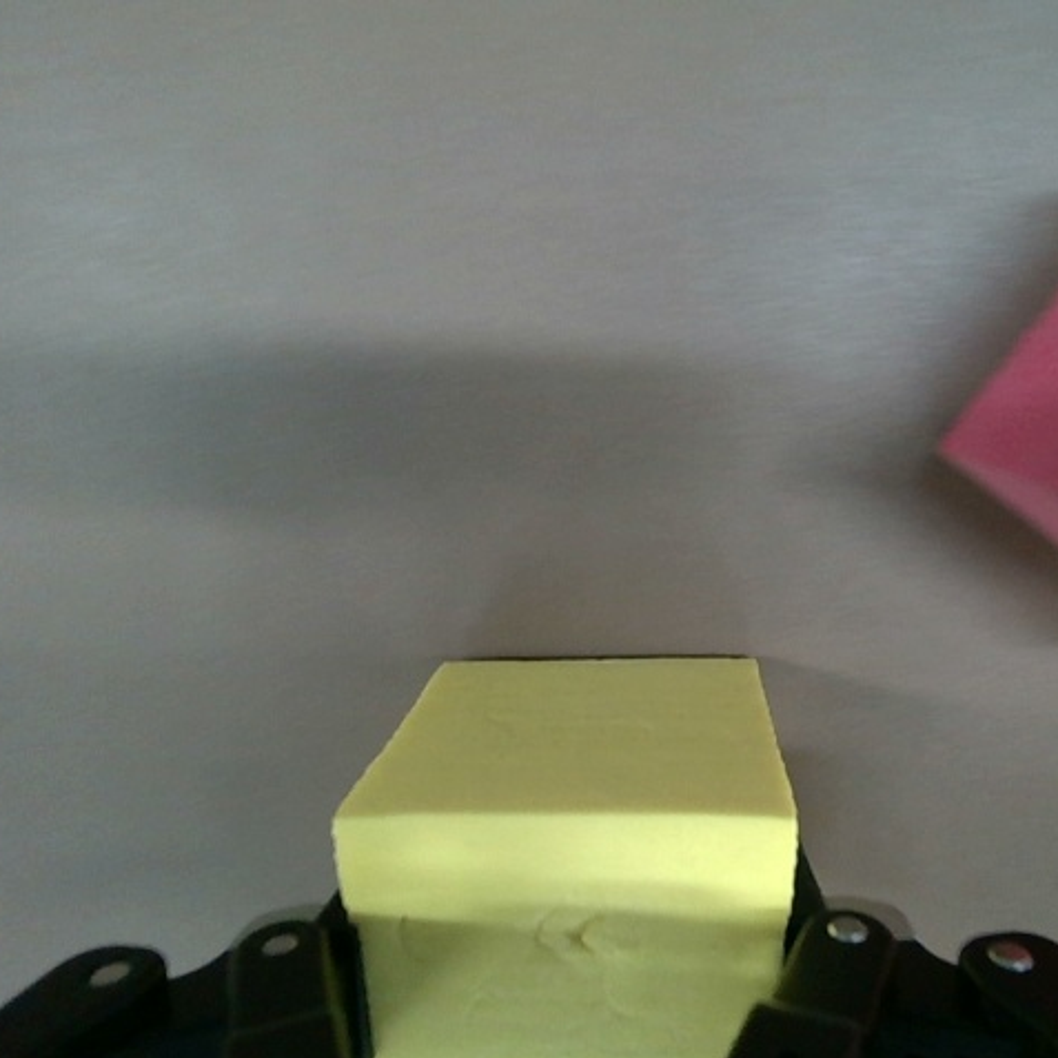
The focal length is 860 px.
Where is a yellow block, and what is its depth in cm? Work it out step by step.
Position in the image: (568, 837)
Edge pixels: (338, 861), (792, 861)
Apparent span = 792 - 338 = 454 px
Actual span ≈ 6.0 cm
Distance from the camera = focal length * actual span / apparent span = 860 * 6.0 / 454 = 11.4 cm
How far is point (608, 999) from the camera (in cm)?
11.7
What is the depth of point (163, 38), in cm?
14.9
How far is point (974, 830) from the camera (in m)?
0.176
